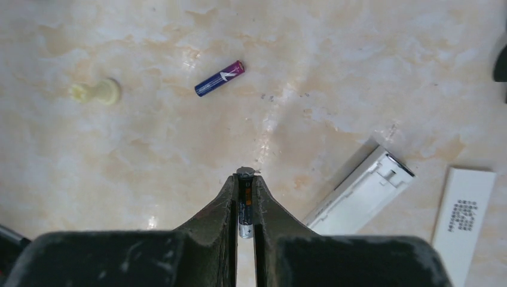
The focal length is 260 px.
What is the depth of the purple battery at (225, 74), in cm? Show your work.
Actual size ≈ 4.4 cm
Opposite edges: (196, 92), (242, 65)
Size in the image = sqrt((242 - 196)^2 + (92 - 65)^2) = 53 px
Distance from the camera = focal length * actual size / size in the image = 260 * 4.4 / 53 = 21.6 cm
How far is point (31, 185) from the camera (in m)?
0.291
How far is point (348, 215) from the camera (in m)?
0.193
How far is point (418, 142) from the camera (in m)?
0.192
